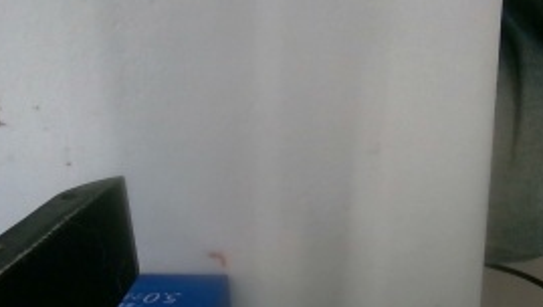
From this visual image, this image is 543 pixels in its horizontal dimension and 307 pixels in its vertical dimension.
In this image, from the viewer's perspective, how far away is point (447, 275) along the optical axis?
23.1 centimetres

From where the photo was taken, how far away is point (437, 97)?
21.6 cm

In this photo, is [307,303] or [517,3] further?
[517,3]

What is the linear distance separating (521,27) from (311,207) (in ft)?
0.746

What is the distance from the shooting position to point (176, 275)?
24.3 cm

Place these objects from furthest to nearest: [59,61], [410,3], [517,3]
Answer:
[517,3] → [59,61] → [410,3]

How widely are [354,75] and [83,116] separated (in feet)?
0.460

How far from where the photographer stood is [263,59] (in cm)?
22.1

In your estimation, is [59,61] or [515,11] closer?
[59,61]

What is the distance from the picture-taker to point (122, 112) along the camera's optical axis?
9.16 inches

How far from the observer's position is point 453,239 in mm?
228

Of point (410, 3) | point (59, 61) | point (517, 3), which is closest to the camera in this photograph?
point (410, 3)

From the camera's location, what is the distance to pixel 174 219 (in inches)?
9.46

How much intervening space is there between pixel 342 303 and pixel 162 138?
13.3cm

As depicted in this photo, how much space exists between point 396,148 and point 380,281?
7.5 centimetres

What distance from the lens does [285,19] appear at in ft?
0.711

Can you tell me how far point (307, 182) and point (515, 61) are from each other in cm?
20.2

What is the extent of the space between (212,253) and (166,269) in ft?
0.093

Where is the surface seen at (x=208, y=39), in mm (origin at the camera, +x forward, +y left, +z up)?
(222, 30, 56)

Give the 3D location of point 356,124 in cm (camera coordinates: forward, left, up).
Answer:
(22.2, -4.3, 1.5)

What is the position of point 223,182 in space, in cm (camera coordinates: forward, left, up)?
(23.4, 2.5, -1.6)

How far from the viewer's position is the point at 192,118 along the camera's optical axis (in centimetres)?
23.0

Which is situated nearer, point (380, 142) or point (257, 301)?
point (380, 142)
